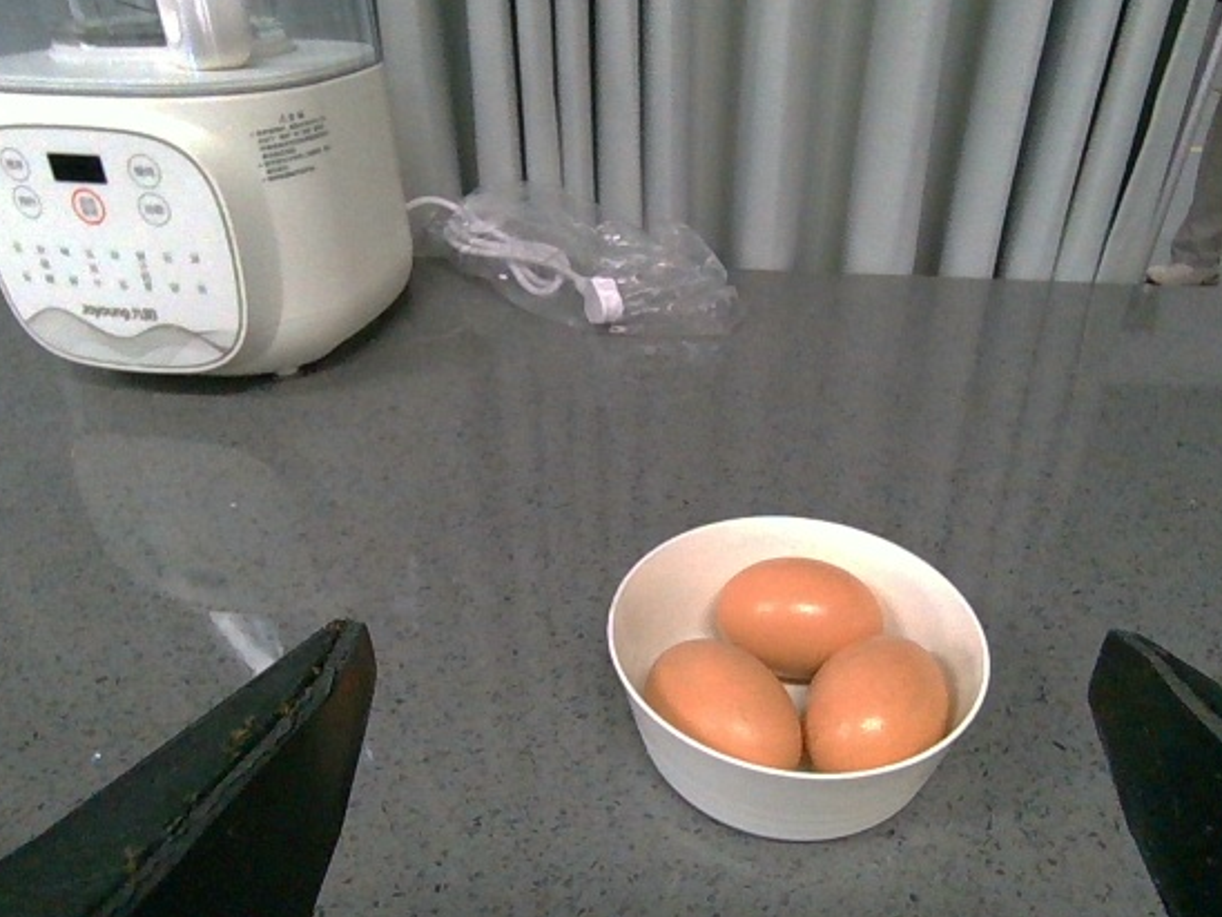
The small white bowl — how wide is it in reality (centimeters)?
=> 11.3 cm
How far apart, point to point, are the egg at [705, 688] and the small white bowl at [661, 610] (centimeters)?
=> 4.7 cm
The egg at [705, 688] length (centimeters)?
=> 5.0 cm
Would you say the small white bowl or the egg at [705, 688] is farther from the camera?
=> the small white bowl
